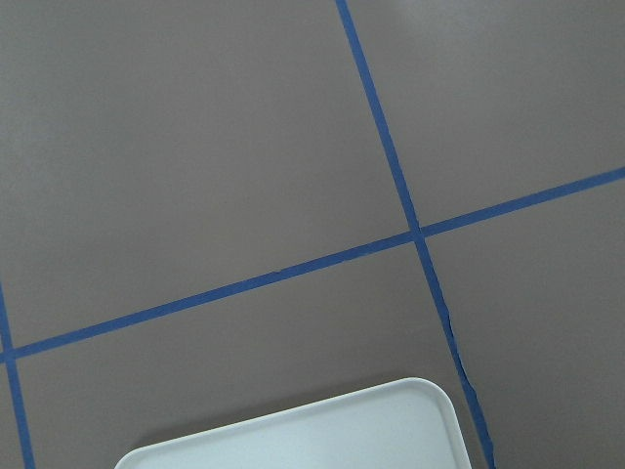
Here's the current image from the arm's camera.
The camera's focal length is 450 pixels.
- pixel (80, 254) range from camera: 440 mm.
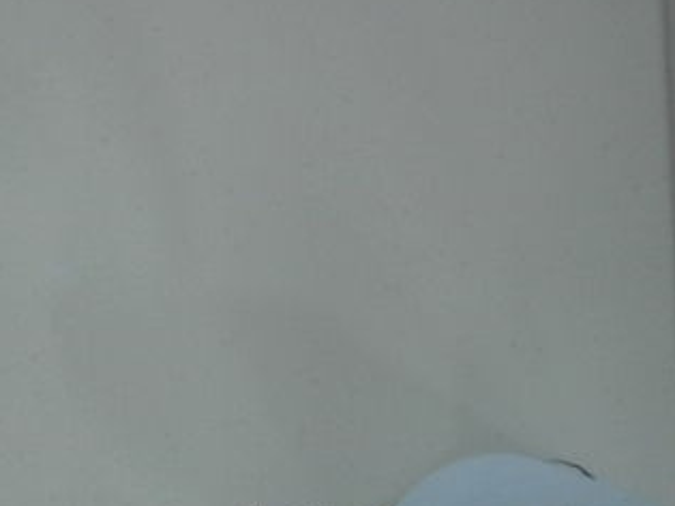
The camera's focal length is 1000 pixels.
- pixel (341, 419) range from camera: 233 mm.
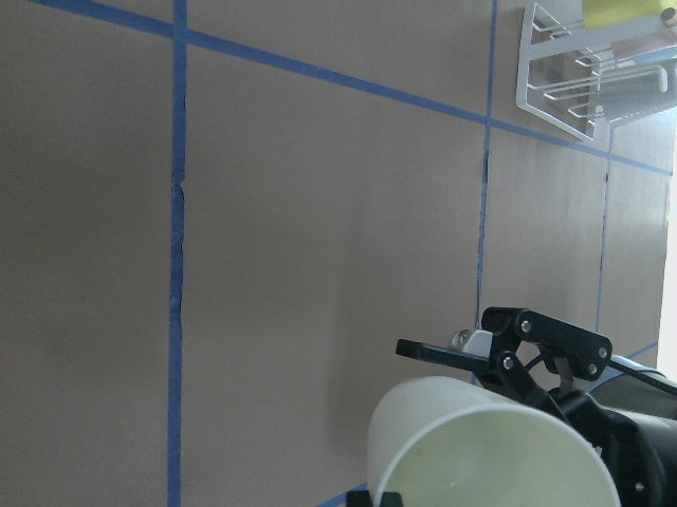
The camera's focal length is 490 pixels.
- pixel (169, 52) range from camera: 333 mm.
